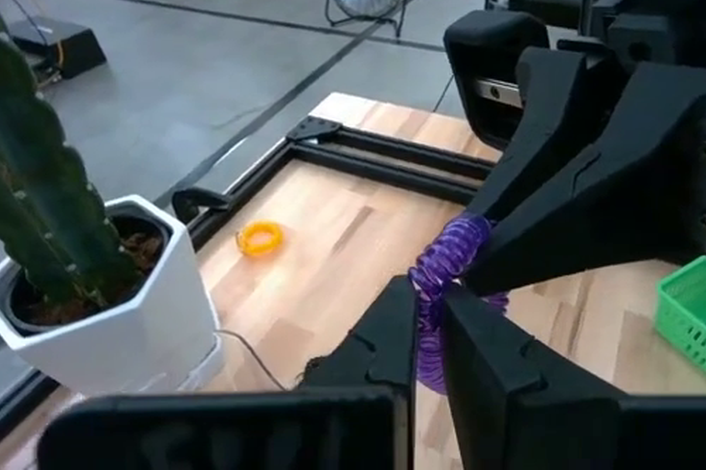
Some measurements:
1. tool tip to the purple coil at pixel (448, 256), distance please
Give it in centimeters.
~1.1 cm
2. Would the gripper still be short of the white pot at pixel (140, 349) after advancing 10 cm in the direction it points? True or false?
True
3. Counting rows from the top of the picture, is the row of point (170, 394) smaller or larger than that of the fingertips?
Larger
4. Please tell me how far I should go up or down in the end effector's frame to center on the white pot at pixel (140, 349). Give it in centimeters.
Down by 14.4 cm
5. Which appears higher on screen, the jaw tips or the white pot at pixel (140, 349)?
The jaw tips
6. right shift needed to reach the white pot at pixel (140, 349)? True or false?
False
